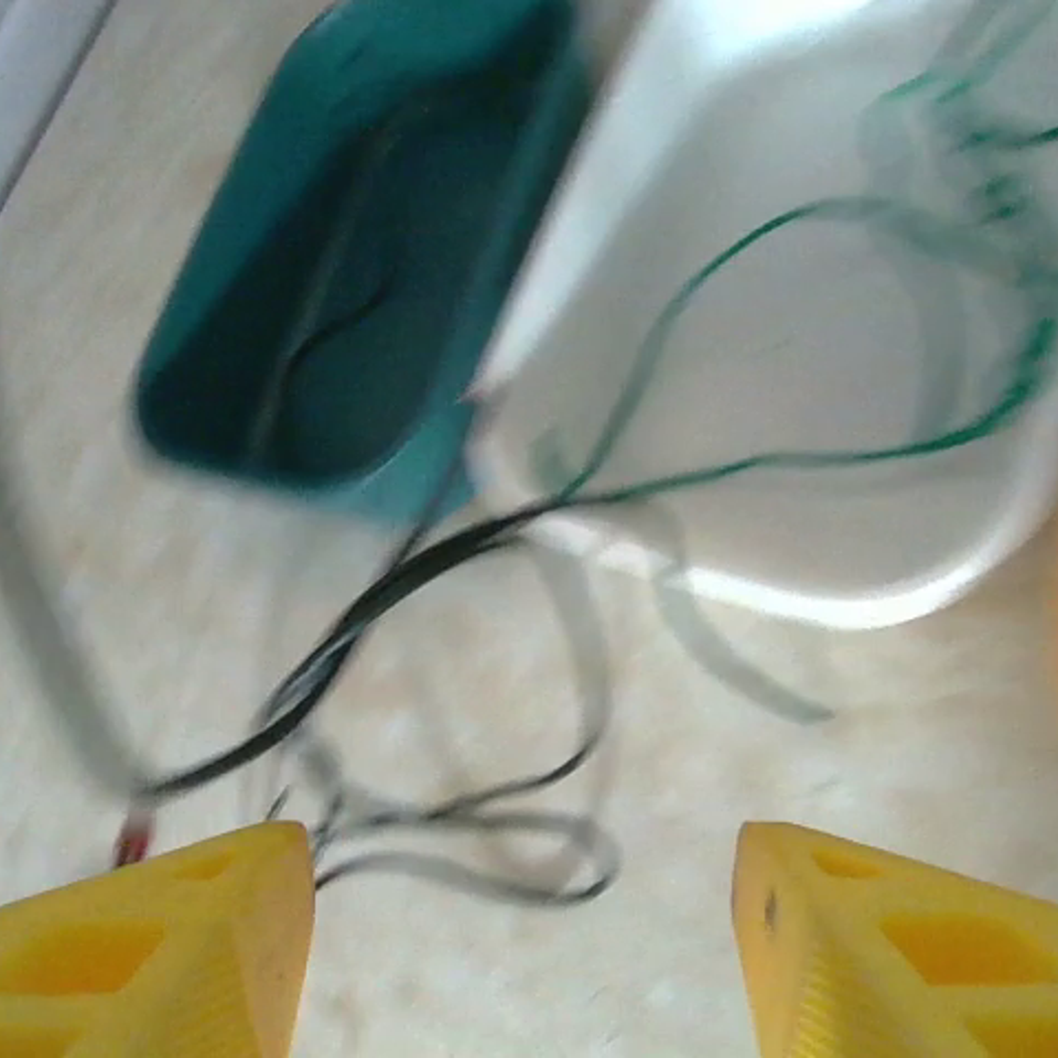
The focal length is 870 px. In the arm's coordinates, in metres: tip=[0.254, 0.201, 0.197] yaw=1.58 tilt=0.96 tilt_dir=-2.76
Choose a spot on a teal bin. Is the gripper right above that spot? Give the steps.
Teal bin: pixel (325, 325)
Spot straight below the gripper: (819, 898)
Gap right in the image ≈ -0.192 m
Gap up in the image ≈ 0.259 m
Image right, in the arm's axes = (cos(yaw), sin(yaw)) = (cos(1.58), sin(1.58)) = (-0.009, 1.000)
Image up, in the arm's axes = (-sin(yaw), cos(yaw)) = (-1.000, -0.009)
Move = gap right * image right + gap up * image up = -0.192 * (-0.009, 1.000) + 0.259 * (-1.000, -0.009) = (-0.257, -0.194) m
Target = tip + move = (0.254, 0.201) + (-0.257, -0.194) = (-0.003, 0.007) m
Distance to move = sqrt((-0.257)^2 + (-0.194)^2) = 0.322 m
Lined up (within 0.02 m)? 0.322 >= 0.02, so no
